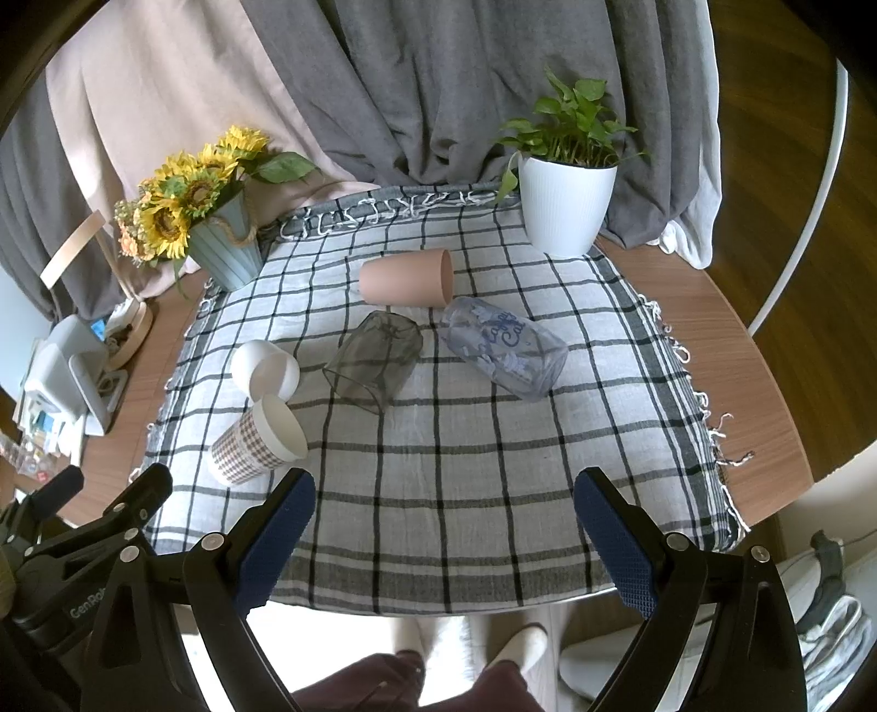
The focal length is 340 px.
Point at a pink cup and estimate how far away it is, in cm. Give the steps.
Location: (407, 284)
Edges: (406, 252), (406, 306)
Apparent size = 306 - 252 = 54 px
Actual size ≈ 6.6 cm
Depth = focal length × actual size / apparent size = 340 × 6.6 / 54 = 41.6 cm
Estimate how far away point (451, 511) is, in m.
0.278
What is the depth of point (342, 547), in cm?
26.5
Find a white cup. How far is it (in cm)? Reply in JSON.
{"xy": [265, 367], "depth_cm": 32.1}
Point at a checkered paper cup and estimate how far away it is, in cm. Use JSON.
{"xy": [258, 441], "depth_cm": 27.0}
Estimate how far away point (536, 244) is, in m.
0.476
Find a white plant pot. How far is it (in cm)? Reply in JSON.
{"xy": [565, 206], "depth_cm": 38.4}
